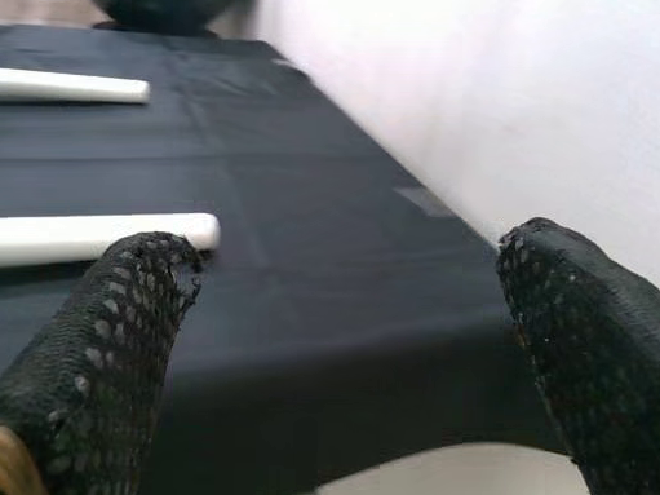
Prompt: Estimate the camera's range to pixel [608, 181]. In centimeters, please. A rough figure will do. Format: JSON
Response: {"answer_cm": 37}

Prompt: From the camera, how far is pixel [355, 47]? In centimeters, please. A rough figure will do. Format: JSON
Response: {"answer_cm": 70}

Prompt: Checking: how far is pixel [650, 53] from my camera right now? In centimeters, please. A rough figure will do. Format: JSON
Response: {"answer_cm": 34}

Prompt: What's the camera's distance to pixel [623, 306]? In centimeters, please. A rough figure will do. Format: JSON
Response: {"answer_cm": 7}

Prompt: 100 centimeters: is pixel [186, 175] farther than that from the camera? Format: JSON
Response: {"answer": false}

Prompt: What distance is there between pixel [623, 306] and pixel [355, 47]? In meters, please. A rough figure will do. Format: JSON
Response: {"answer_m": 0.68}

